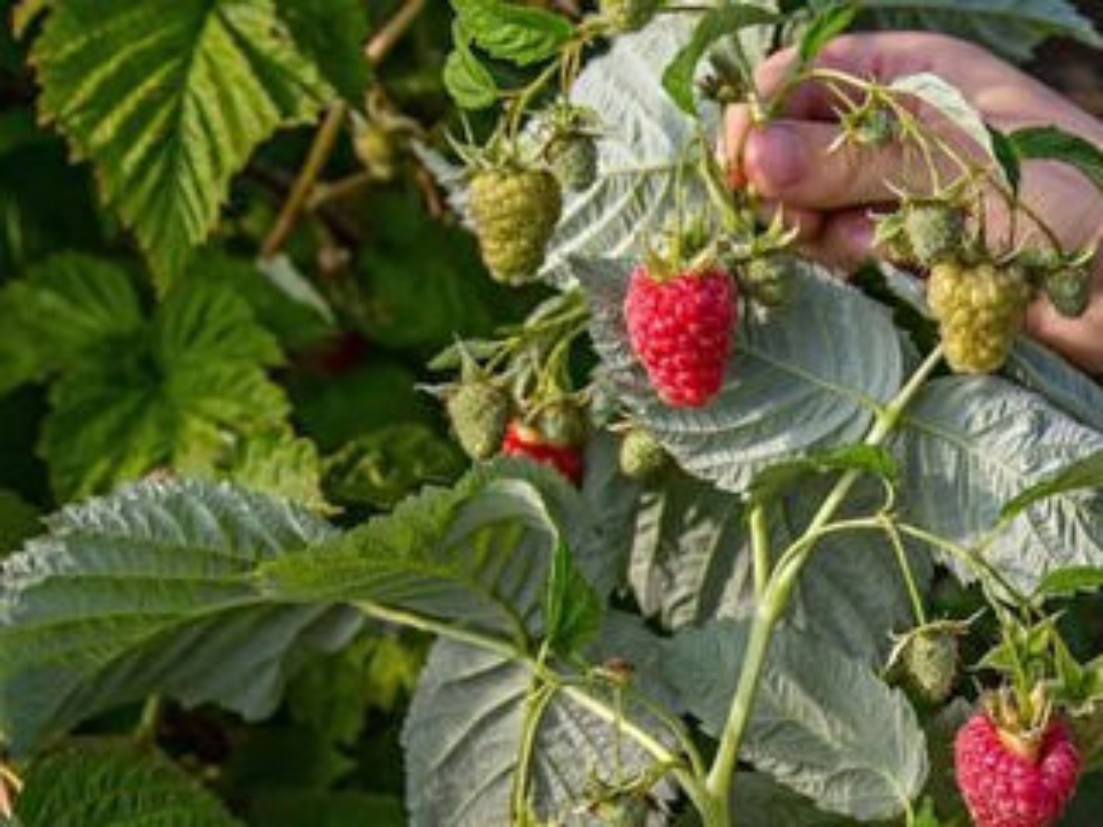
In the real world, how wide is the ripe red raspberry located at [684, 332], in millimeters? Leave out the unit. 19
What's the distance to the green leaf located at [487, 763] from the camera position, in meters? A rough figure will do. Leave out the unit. 0.80
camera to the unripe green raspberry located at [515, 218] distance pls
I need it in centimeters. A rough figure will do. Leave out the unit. 77
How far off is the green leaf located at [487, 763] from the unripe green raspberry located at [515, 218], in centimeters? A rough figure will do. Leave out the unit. 11
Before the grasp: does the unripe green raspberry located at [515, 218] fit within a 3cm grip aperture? Yes.
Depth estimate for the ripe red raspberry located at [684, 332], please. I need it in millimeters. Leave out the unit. 750
